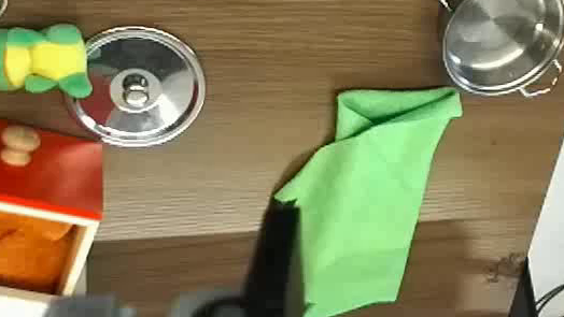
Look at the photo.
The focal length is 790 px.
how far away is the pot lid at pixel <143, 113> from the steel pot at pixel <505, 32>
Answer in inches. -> Approx. 10.6 inches
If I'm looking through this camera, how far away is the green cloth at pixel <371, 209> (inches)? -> Approx. 24.5 inches
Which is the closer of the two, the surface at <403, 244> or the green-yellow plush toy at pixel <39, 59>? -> The green-yellow plush toy at pixel <39, 59>
